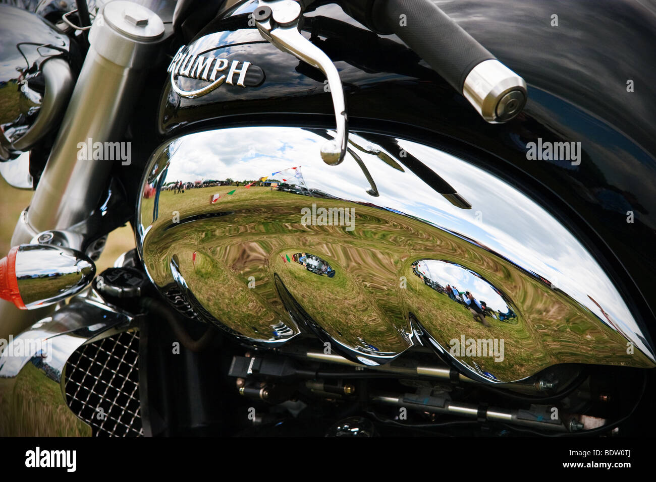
**Question:** For the mesh radiator grille, is its width over 5.7 centimetres?
1: No 2: Yes
**Answer:** 2: Yes

